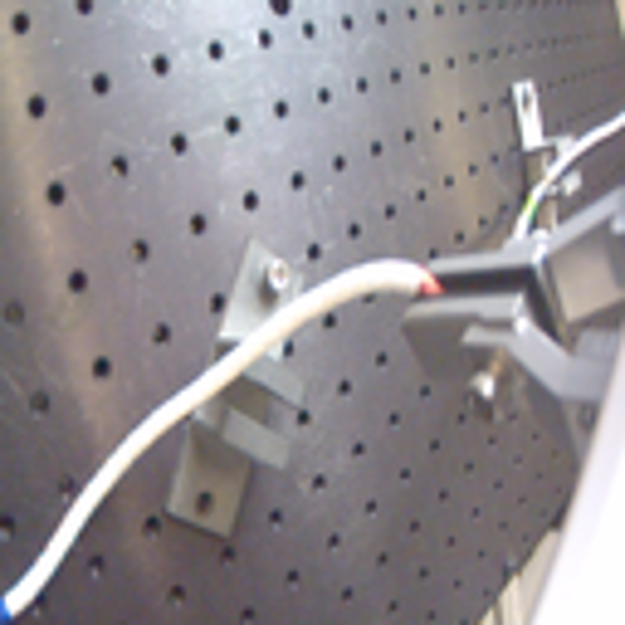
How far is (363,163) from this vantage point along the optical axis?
244 mm

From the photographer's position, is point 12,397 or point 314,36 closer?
point 12,397

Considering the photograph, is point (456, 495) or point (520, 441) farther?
point (520, 441)

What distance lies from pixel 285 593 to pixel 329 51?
0.190m

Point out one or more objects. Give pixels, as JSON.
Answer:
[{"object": "cable", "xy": [344, 300]}, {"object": "fixture", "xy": [256, 314]}]

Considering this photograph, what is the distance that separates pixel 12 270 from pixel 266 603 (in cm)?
14.7

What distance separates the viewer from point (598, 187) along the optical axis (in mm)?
414

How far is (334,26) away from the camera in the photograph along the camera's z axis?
0.765ft

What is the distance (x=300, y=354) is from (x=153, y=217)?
0.254 feet

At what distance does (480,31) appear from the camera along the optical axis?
30.4 cm

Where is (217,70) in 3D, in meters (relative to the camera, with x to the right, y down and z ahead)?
(-0.041, -0.075, 0.198)

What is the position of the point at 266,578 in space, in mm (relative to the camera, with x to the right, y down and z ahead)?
(-22, 86, 213)

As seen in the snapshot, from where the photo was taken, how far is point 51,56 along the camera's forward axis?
159mm

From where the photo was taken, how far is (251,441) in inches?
6.99

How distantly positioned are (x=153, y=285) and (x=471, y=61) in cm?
22.9

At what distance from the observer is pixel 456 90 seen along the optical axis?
0.942 feet

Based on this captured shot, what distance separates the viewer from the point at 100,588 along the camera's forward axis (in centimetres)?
17.0

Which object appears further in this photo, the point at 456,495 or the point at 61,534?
the point at 456,495
